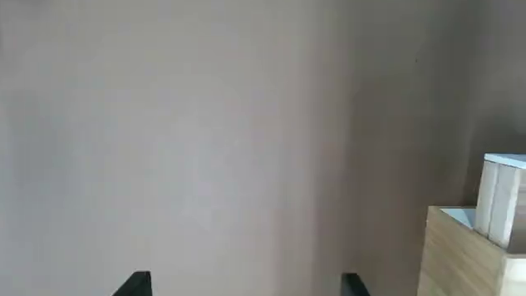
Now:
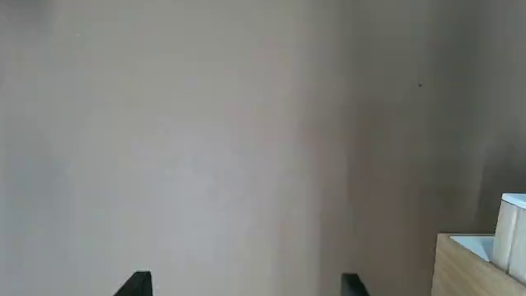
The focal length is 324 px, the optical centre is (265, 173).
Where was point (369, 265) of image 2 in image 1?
[361, 237]
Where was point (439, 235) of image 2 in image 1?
[429, 208]
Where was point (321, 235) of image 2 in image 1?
[316, 209]
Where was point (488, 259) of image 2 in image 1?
[471, 227]
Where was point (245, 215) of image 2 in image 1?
[242, 190]
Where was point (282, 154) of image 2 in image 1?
[276, 130]
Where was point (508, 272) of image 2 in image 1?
[488, 237]
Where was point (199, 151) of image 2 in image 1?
[196, 129]
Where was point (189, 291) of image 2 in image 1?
[189, 264]
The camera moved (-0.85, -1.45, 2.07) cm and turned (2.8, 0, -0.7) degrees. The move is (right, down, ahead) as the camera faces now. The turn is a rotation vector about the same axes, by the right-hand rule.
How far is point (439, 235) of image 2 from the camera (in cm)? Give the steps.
Match in image 1: (429, 208)
Lens distortion: small
Without the rotation = (429, 208) rotated by (-2.8, 0, 0.7) degrees = (430, 226)
Parallax in x = 430 - 439 = -9 px, too small to triangulate
Depth ≈ 58.2 cm
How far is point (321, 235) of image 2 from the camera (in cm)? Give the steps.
Match in image 1: (316, 209)
Lens distortion: small
Without the rotation = (316, 209) rotated by (-2.8, 0, 0.7) degrees = (316, 226)
Parallax in y = 226 - 235 = -9 px, too small to triangulate
Depth ≈ 58.5 cm
